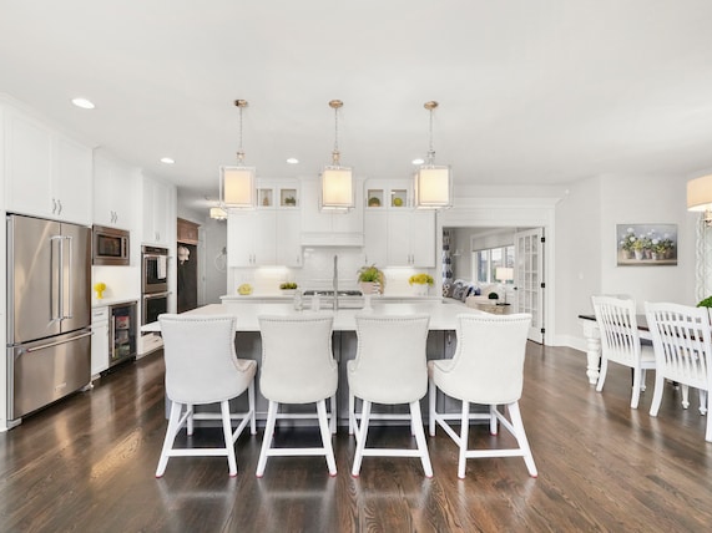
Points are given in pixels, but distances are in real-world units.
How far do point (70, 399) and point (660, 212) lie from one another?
7454 mm

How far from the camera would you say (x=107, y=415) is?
3.16 m

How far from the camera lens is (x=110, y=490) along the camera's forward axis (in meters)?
2.10

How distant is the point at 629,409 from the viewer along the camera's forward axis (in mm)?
3437

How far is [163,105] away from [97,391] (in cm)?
285

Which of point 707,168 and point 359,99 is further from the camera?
point 707,168

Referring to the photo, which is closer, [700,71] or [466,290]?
[700,71]

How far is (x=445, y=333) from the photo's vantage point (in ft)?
9.72

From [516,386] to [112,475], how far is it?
8.08 feet

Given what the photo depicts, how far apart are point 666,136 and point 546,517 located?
149 inches

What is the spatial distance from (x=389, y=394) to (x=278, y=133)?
2683 millimetres

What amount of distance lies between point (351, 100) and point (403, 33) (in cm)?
89

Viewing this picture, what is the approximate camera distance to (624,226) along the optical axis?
543cm

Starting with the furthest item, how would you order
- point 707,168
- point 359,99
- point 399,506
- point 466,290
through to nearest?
point 466,290
point 707,168
point 359,99
point 399,506

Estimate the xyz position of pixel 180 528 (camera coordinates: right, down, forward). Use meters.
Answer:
(-0.84, 1.25, 1.81)

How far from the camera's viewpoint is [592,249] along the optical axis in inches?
220

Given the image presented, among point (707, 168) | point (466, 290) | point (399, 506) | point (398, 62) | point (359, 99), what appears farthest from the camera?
point (466, 290)

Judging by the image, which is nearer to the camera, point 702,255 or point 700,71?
point 700,71

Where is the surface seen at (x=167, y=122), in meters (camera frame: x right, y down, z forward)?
(-1.68, -1.29, 3.38)

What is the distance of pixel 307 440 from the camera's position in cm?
272

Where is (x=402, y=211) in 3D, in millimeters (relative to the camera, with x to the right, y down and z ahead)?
(687, -833, 5792)

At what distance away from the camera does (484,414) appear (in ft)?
9.93

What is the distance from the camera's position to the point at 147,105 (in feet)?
9.86
